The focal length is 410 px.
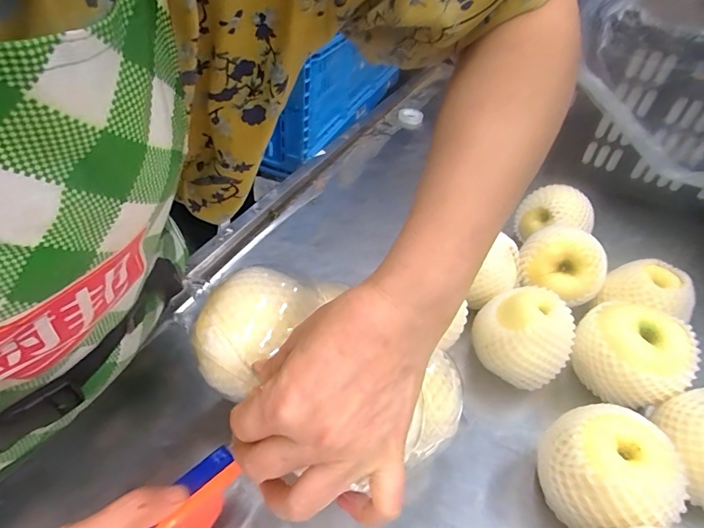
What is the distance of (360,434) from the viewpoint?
19.7 cm

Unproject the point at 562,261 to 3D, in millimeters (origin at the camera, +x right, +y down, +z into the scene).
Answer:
(245, -3, 471)

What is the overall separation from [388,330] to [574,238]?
0.370 m

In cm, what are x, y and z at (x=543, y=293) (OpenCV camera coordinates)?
(19.1, 3.0, 40.3)

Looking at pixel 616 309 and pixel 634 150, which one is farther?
pixel 634 150

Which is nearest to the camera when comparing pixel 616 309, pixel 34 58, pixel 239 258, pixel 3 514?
pixel 34 58

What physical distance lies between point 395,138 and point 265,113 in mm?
654

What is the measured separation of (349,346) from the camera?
197 mm

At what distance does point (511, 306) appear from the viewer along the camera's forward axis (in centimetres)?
40.7

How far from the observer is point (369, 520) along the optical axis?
0.204 metres

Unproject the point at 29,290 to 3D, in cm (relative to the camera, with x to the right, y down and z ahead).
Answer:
(-14.2, 1.2, 18.8)

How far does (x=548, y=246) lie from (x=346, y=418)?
377mm

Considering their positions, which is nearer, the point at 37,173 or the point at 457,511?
the point at 37,173

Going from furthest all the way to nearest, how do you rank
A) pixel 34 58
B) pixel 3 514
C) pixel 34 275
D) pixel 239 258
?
pixel 239 258, pixel 3 514, pixel 34 275, pixel 34 58

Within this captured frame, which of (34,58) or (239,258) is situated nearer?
(34,58)

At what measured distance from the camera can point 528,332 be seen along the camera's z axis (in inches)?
15.31

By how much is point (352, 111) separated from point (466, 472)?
29.23 inches

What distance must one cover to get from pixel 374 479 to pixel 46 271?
18.0cm

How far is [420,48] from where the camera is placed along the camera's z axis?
0.233 metres

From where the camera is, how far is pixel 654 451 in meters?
0.297

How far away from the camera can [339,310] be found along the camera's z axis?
208mm

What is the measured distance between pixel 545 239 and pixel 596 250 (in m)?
0.056

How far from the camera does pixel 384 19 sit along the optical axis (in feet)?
0.694
